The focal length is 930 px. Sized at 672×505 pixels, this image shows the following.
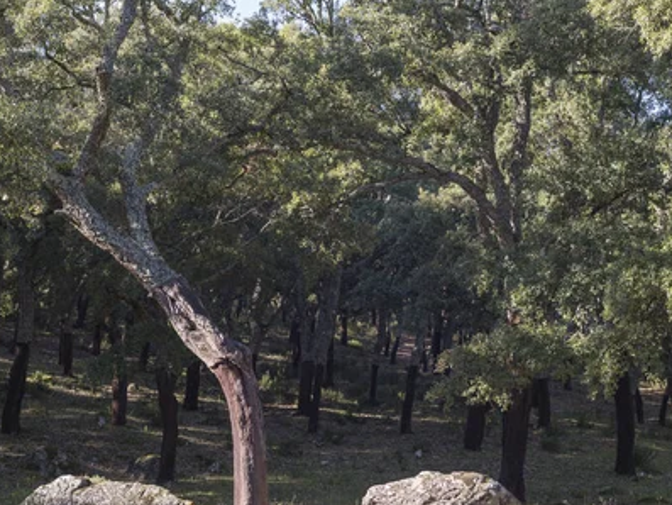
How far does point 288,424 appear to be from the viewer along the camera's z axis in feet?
120

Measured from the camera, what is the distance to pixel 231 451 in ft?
97.3

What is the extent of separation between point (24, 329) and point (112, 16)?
11.1 meters

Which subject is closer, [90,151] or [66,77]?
[90,151]

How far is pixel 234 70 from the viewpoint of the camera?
20776 mm

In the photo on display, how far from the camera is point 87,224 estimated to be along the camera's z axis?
15653 millimetres

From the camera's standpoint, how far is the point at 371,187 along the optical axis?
69.2 ft

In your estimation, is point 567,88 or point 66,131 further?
point 567,88

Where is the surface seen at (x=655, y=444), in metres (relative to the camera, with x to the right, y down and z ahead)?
(12.47, 7.50, 35.24)

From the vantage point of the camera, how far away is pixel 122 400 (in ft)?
102

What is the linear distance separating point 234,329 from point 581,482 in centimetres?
1424

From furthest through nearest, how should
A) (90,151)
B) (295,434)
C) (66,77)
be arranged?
(295,434) → (66,77) → (90,151)

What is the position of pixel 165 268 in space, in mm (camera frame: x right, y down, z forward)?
(-2787, 266, 15411)

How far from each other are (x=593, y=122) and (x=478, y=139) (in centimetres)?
295

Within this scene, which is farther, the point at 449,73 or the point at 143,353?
the point at 143,353

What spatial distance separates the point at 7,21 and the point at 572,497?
687 inches

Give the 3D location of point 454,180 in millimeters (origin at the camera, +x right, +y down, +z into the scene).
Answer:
(2737, -1662, 21277)

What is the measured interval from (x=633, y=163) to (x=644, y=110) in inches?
267

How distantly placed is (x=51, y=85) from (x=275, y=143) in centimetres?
452

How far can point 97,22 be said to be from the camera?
770 inches

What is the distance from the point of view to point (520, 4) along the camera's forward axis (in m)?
21.2

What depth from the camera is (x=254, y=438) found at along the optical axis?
47.0 ft

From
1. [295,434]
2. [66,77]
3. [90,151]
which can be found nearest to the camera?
[90,151]
